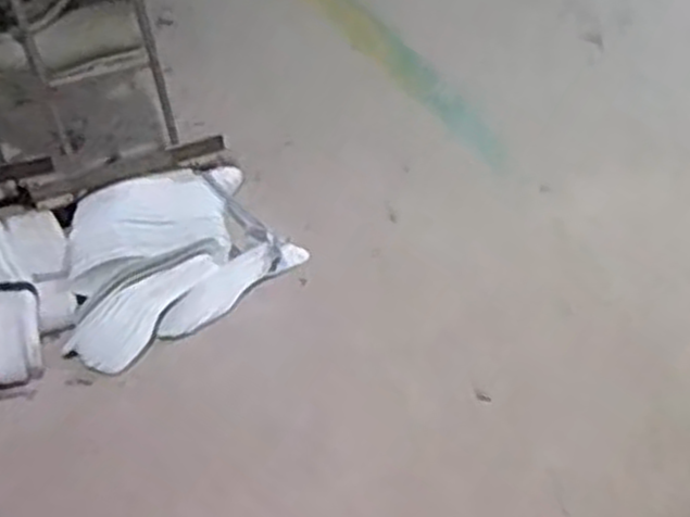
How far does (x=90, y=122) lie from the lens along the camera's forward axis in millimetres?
2146

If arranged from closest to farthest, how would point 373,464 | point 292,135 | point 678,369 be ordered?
point 373,464 < point 678,369 < point 292,135

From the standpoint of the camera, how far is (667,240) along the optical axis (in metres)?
1.630

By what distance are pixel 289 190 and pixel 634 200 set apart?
715 millimetres

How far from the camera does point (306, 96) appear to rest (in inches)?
85.30

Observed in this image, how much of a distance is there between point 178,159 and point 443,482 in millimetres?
914

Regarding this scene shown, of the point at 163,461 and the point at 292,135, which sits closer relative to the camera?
the point at 163,461

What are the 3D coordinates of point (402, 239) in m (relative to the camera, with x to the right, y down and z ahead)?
(0.112, -0.037, 1.685)

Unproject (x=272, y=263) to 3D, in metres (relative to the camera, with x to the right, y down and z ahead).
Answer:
(-0.135, 0.009, 1.626)

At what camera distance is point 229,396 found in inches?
53.18

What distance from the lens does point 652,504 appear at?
117.7cm

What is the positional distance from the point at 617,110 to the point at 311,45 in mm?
838

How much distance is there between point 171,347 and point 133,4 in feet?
2.072

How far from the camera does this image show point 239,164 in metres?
1.907

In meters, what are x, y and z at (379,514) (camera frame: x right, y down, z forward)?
(0.048, 0.350, 1.186)

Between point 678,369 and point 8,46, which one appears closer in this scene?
point 678,369

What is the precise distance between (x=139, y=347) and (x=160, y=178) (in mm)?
425

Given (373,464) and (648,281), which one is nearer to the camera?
(373,464)

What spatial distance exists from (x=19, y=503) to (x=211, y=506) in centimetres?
27.9

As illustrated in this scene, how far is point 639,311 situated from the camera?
4.866 ft

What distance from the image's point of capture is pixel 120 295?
1523 mm

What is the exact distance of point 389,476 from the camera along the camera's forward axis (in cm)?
122.6

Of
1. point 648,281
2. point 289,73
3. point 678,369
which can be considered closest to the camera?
point 678,369
